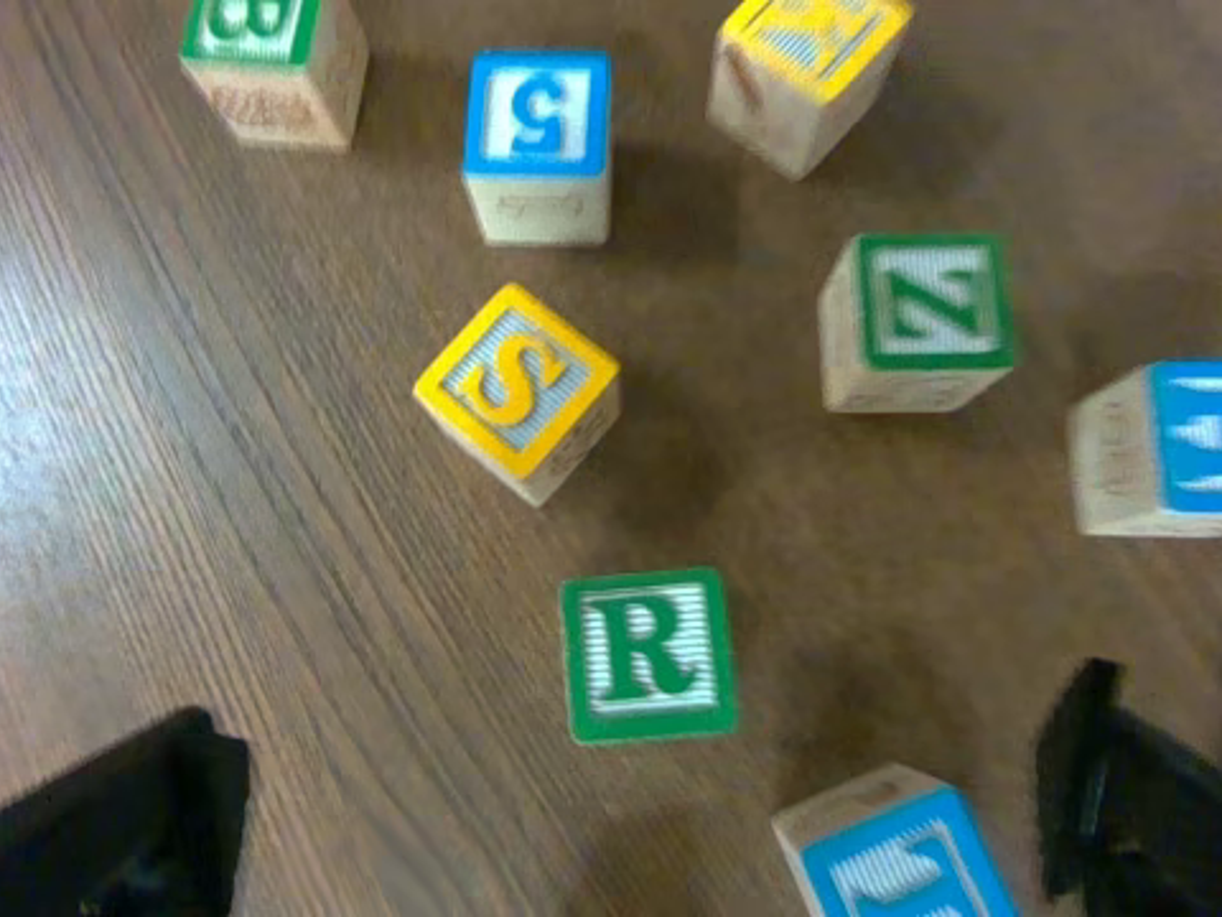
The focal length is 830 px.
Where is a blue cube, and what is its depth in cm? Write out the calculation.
Location: (540, 90)
Opposite edges: (537, 52), (537, 243)
Apparent size = 243 − 52 = 191 px
Actual size ≈ 4.2 cm
Depth = focal length × actual size ÷ apparent size = 830 × 4.2 ÷ 191 = 18.3 cm
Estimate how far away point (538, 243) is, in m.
0.203
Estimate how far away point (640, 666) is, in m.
0.151
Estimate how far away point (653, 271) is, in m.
0.202
